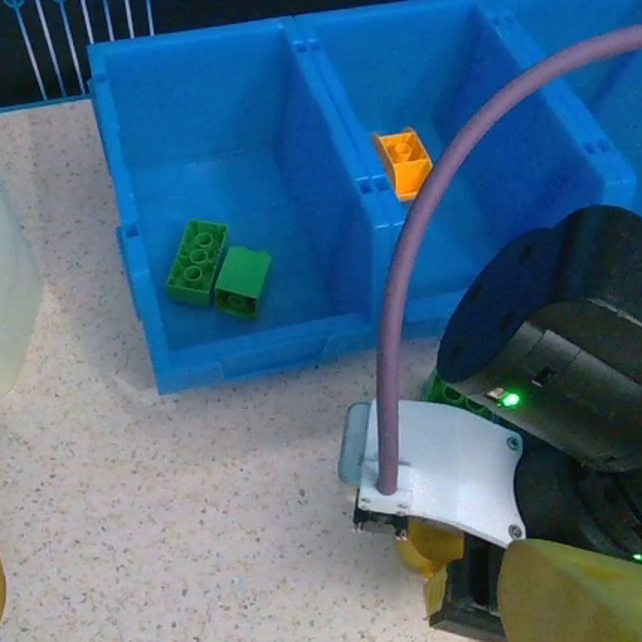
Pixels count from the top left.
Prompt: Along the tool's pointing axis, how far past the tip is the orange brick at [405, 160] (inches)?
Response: 16 inches

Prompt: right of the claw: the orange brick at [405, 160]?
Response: yes

